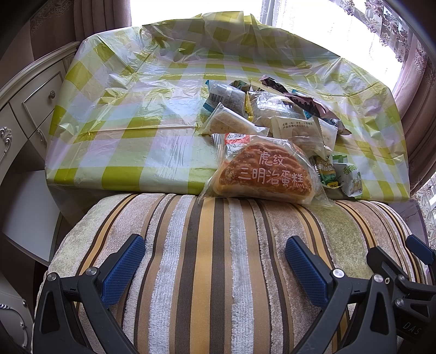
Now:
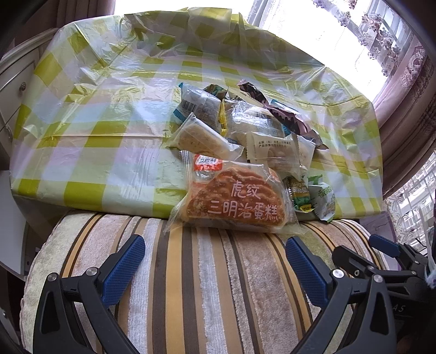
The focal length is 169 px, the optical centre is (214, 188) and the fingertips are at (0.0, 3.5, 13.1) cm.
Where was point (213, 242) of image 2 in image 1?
[244, 210]
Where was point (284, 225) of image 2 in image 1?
[312, 198]
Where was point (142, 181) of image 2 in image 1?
[178, 163]
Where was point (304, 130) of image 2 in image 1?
[323, 112]
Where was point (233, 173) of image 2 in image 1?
[260, 146]
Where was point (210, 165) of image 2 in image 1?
[239, 139]
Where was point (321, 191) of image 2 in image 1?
[347, 168]
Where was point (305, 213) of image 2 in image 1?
[332, 189]
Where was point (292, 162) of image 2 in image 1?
[316, 141]
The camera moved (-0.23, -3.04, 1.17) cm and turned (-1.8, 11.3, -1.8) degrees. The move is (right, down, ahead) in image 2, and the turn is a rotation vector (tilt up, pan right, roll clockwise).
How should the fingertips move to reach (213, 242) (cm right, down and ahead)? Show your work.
Match in image 1: (244, 210)
Lens distortion: small
Corrected for the turn = (244, 210) rotated by (1.8, -11.3, 1.8) degrees = (210, 205)
Shift in y = 205 - 242 = -37 px
Pixels from centre = 205 - 188 = 17 px
Depth = (focal length × move down - pixels from centre × move ahead) / shift = (169 × (-3.04) - 17 × 1.17) / (-37) = (-513.76 - 19.89) / (-37) = -533.65 / (-37) = 14.4 cm
Right of the camera ≈ -0.1 cm
Down from the camera ≈ 4.8 cm
From the fingertips = (right, down, depth) - fingertips = (-0.1, 4.8, 14.4) - (0.0, 3.5, 13.1) = (-0.1, 1.3, 1.3) cm
Is that point where the fingertips would close? maybe
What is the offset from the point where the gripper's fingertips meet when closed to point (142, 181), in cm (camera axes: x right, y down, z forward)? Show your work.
Match in image 1: (178, 163)
Lens distortion: small
Corrected for the turn = (178, 163) rotated by (1.8, -11.3, 1.8) degrees = (142, 154)
Shift in y = 154 - 181 = -27 px
Pixels from centre = 154 - 188 = -34 px
Depth = (focal length × move down - pixels from centre × move ahead) / shift = (169 × (-3.04) - (-34) × 1.17) / (-27) = (-513.76 - (-39.78)) / (-27) = -473.98 / (-27) = 17.6 cm
Right of the camera ≈ -8.0 cm
Down from the camera ≈ -0.7 cm
From the fingertips = (right, down, depth) - fingertips = (-8.0, -0.7, 17.6) - (0.0, 3.5, 13.1) = (-8.0, -4.2, 4.5) cm
Is that point where the fingertips would close? no
